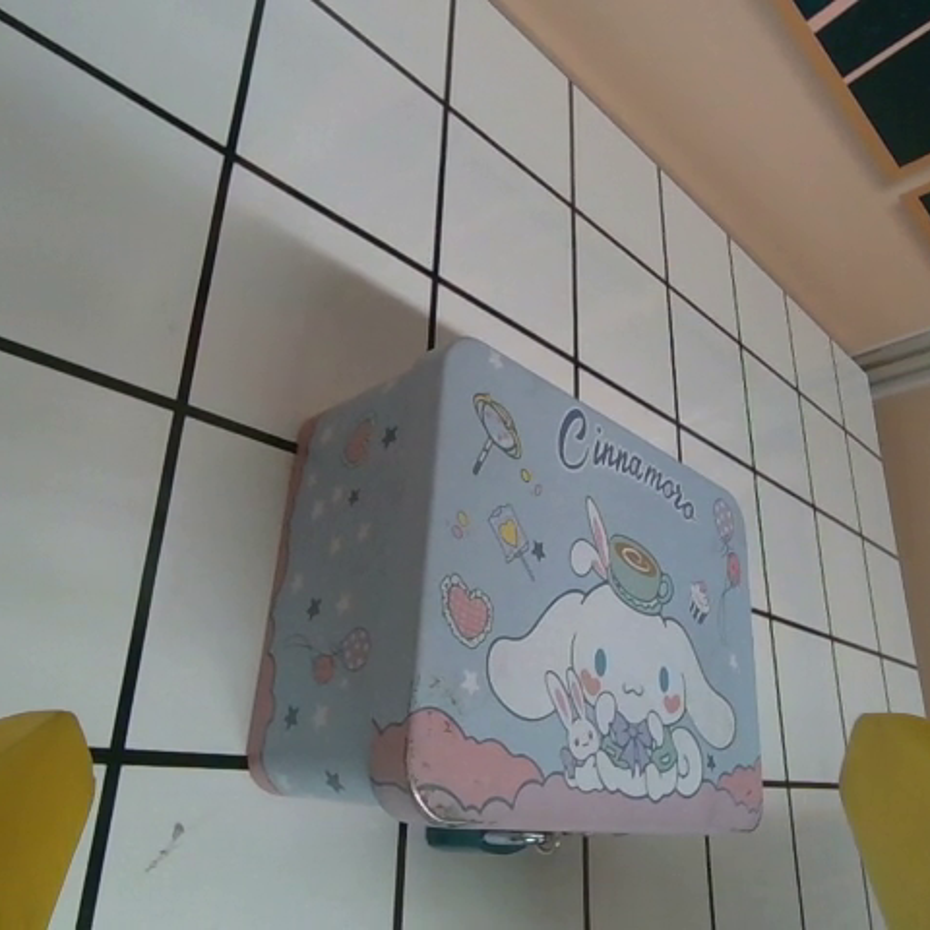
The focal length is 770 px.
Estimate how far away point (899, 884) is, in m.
0.082
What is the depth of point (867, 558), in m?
0.651
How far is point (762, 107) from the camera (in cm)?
53.1
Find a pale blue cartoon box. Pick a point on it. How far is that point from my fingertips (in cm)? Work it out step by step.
Where the fingertips would meet: pixel (467, 748), depth ≈ 9.4 cm
Pale blue cartoon box: pixel (508, 634), depth ≈ 20.3 cm
Forward = object depth - fingertip depth = 20.3 - 9.4 = 10.9 cm
Right of the fingertips ≈ 1.3 cm
Down from the fingertips ≈ 0.9 cm
Total distance = √(forward² + right² + down²) = √(10.9² + 1.3² + 0.9²) = 11.0 cm
